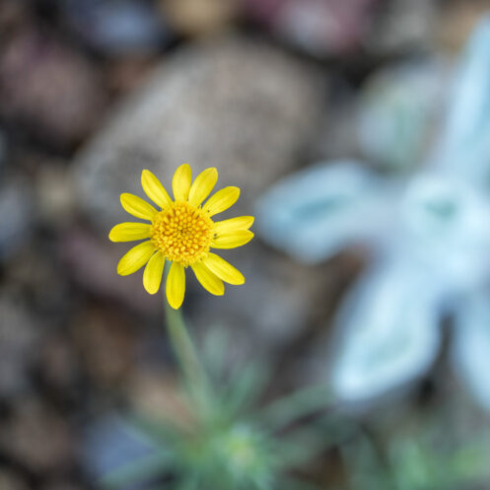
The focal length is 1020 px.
> How far does the yellow flower head near column 181, row 233 lie from the point of view of this shot?
Options: 0.073 m | 0.120 m
0.120 m
> Distance from the fuzzy plant rosette near column 464, row 228 to the spot at column 307, row 410?
Options: 0.071 m | 0.017 m | 0.044 m | 0.028 m
0.044 m
> depth of the spot at column 427, row 298
Options: 0.192 m | 0.103 m
0.192 m
> Roughly how far is the yellow flower head near column 181, row 233 from the spot at column 472, row 319 in the actual scene?
Options: 0.011 m | 0.085 m | 0.021 m | 0.043 m
0.085 m
> 0.3 m: is the fuzzy plant rosette farther than that from the camera?
Options: No | Yes
No
